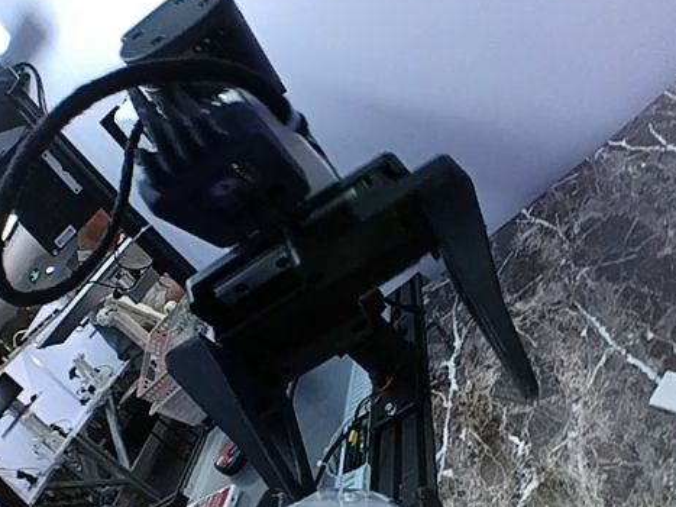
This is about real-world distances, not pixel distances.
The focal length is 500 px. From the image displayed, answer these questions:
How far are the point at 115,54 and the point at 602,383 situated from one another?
0.781 m

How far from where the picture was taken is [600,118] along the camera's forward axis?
25.12 inches

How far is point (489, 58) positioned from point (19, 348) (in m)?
4.003

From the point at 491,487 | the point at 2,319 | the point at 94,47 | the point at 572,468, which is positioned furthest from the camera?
the point at 2,319

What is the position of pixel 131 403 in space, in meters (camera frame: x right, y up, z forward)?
(-1.585, -1.137, 3.454)

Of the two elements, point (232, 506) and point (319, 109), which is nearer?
point (232, 506)

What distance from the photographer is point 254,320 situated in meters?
0.207

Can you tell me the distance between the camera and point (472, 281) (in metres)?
0.158

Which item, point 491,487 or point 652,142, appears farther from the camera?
point 652,142

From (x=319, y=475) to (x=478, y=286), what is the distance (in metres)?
0.445

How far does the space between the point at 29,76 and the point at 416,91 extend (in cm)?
65.5

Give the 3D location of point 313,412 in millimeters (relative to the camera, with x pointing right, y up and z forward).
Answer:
(-36, -226, 683)

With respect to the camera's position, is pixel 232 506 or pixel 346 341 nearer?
pixel 346 341

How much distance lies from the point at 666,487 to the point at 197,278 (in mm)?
290

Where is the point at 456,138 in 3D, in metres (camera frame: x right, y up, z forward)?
(0.170, 0.166, 0.687)

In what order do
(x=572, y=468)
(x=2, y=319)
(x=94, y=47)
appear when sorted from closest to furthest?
(x=572, y=468) → (x=94, y=47) → (x=2, y=319)

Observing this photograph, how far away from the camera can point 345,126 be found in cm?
70.7

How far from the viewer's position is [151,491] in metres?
3.120

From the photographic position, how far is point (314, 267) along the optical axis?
187mm

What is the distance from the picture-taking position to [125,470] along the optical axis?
3.102 meters

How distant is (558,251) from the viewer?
0.529m

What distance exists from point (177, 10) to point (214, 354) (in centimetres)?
15.0

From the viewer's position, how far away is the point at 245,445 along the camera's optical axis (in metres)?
0.161
